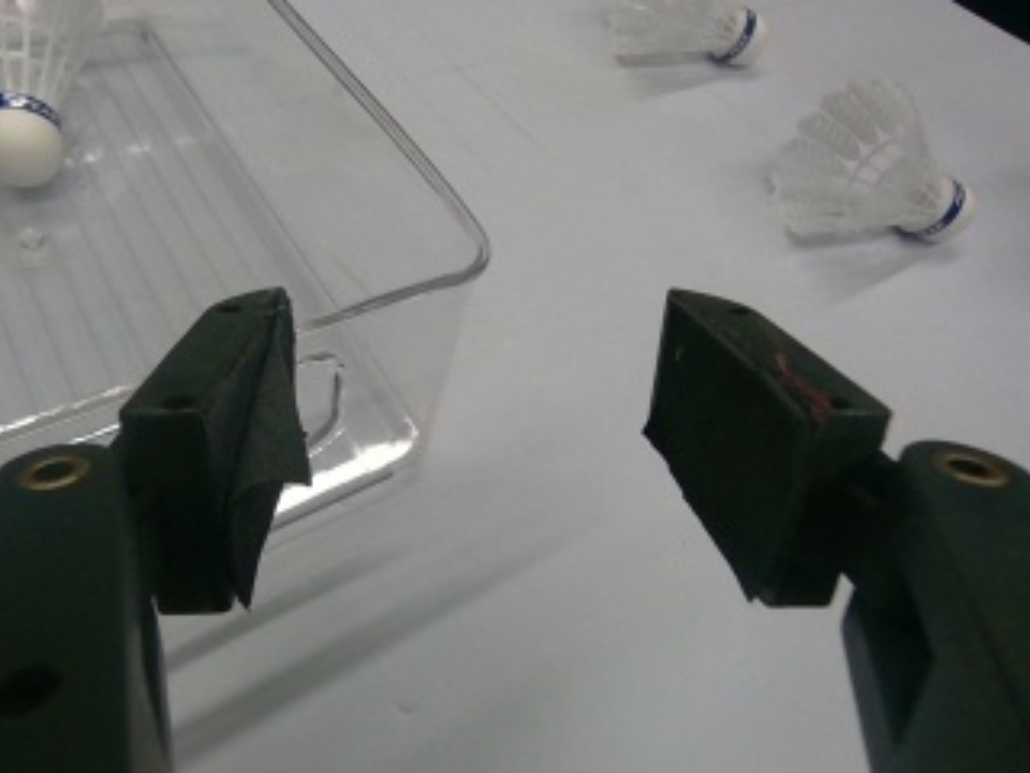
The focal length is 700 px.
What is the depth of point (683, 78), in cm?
36.3
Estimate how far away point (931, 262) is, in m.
0.30
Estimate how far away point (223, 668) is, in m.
0.16
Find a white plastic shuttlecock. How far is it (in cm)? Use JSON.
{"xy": [861, 181], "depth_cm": 30.0}
